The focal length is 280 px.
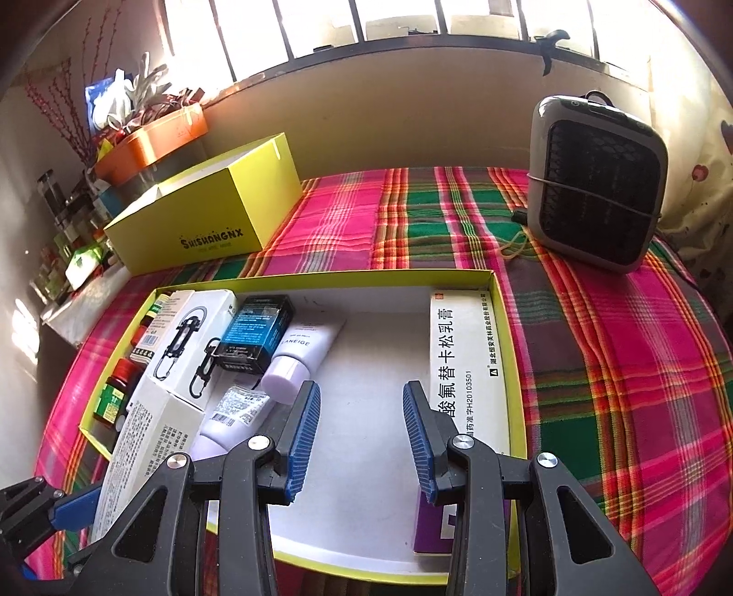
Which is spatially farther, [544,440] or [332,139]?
[332,139]

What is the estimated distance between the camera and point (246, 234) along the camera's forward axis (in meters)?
0.258

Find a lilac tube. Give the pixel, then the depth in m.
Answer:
(303, 355), 0.144 m

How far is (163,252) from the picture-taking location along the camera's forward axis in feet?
0.941

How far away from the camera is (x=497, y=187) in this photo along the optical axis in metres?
0.294

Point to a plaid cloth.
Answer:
(619, 367)

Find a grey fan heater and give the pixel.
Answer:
[596, 184]

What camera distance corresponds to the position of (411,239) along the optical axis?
234mm

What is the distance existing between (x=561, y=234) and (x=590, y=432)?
14.9 cm

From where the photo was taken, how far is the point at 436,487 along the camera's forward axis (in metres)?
0.065

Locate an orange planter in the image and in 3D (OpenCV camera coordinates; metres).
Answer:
(156, 138), at (-0.373, -0.318, 0.328)

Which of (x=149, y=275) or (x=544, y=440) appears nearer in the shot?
(x=544, y=440)

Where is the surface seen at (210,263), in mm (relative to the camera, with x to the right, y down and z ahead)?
(-173, -59, 282)

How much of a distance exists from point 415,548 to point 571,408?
0.107 m

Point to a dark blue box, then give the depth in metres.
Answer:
[257,337], 0.162 metres

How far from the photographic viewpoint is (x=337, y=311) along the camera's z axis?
0.615 ft

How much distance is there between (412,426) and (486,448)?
3.0cm

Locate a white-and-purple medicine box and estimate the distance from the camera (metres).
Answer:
(463, 367), 0.122 metres

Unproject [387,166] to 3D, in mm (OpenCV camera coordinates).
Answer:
(41, -269, 462)

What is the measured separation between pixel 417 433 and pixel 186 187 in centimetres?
28.5

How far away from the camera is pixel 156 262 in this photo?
302 millimetres

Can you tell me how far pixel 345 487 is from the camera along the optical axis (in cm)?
11.4

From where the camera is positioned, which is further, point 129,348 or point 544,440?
point 129,348
